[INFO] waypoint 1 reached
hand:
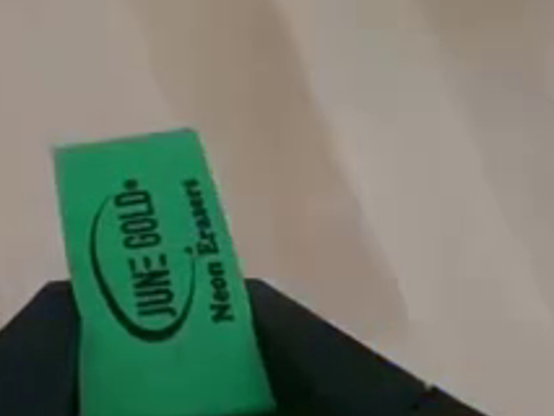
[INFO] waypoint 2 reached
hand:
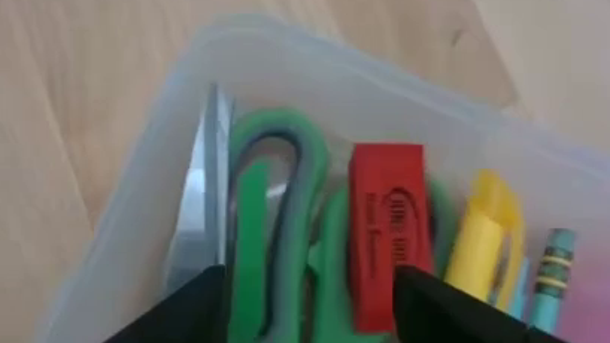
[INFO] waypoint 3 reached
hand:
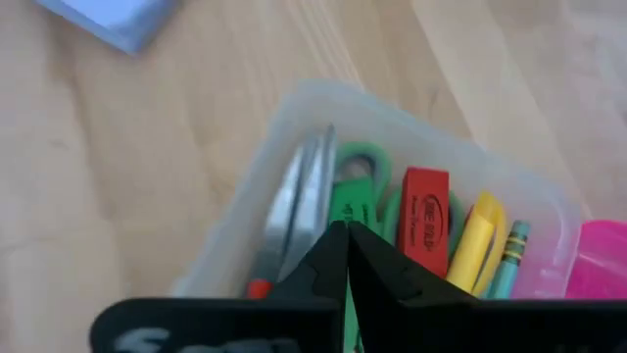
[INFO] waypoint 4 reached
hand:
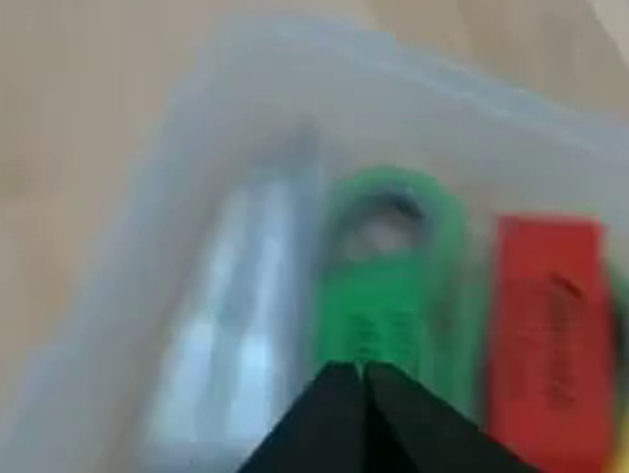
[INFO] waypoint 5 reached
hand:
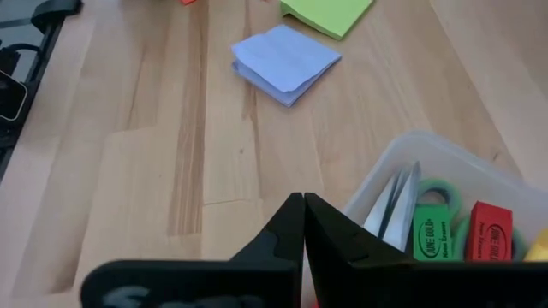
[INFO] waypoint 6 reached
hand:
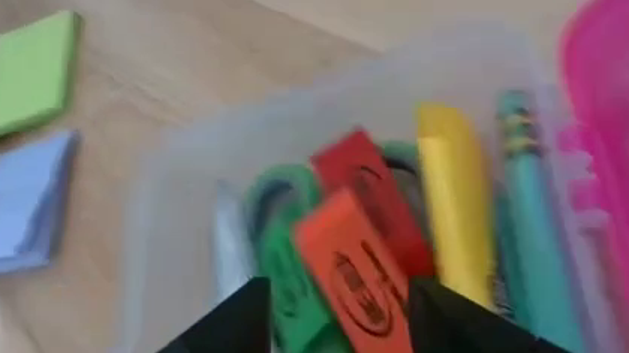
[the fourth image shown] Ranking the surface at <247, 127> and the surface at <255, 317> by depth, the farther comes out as the surface at <247, 127>.
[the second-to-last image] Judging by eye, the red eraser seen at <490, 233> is 164 mm from the camera.
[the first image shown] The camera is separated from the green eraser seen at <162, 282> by 99 mm.
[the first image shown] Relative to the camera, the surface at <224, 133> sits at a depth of 242 mm.
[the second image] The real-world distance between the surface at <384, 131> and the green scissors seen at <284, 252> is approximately 54 mm.
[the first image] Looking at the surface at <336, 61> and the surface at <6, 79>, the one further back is the surface at <336, 61>.
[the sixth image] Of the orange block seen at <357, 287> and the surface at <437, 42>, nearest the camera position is the orange block seen at <357, 287>.
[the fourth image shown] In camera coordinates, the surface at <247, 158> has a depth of 183 mm.
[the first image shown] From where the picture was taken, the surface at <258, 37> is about 258 mm away.
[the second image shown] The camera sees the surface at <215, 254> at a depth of 120 mm.
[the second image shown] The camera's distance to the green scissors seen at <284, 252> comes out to 128 mm.
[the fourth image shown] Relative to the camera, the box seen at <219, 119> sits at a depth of 186 mm.
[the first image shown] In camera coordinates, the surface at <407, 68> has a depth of 277 mm.
